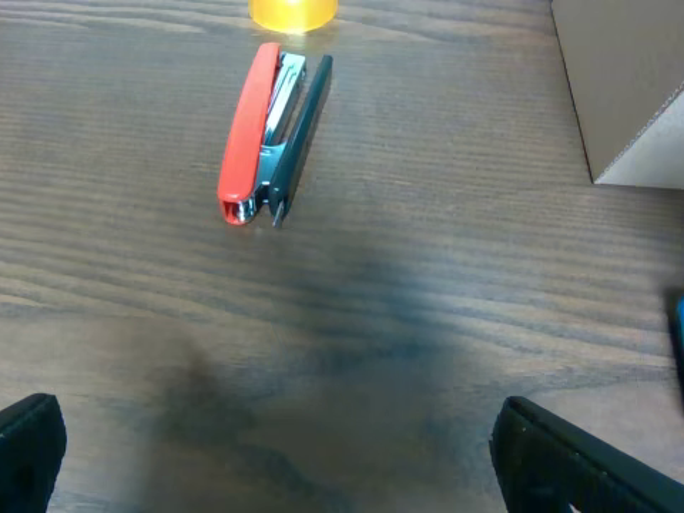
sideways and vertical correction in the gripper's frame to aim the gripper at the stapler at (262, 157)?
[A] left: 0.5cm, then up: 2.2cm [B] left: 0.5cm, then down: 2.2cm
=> [A] left: 0.5cm, then up: 2.2cm
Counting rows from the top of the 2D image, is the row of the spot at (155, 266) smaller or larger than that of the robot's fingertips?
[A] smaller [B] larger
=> [A] smaller
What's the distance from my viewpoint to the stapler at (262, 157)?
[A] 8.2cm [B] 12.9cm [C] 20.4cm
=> [C] 20.4cm
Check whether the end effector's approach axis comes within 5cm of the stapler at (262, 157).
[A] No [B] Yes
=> [B] Yes
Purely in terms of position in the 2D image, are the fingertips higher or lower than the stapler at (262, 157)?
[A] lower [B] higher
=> [A] lower
